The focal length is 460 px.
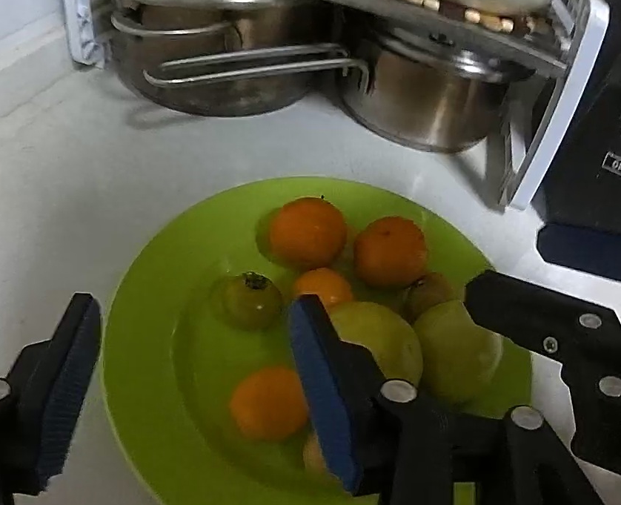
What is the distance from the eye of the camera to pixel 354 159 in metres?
0.337

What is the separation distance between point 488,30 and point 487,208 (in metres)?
0.133

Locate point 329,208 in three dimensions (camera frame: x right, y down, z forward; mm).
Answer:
(10, -23, 244)

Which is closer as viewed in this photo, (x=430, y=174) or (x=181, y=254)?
(x=181, y=254)

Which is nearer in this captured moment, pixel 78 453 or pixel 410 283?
pixel 78 453

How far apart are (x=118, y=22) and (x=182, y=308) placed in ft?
0.691

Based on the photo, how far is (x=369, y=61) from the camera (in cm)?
32.0

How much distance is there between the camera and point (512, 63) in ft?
0.953

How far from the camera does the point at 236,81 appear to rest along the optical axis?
0.315 metres

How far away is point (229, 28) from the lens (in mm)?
274

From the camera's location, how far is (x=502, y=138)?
0.393 m

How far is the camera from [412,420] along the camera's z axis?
0.261 feet

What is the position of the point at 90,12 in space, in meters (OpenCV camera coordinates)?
(-0.182, -0.206, 0.318)

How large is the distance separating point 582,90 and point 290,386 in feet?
0.754

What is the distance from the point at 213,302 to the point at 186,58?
157 millimetres

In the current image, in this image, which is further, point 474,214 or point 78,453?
point 474,214

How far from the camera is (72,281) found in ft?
0.750

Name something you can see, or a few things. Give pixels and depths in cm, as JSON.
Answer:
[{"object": "orange", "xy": [307, 232], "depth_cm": 23.8}, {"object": "corner rack", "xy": [563, 85], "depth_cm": 23.2}, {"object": "lime green plate", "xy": [155, 397], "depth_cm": 18.6}, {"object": "large yellow-green fruit", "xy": [459, 348], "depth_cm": 19.5}]
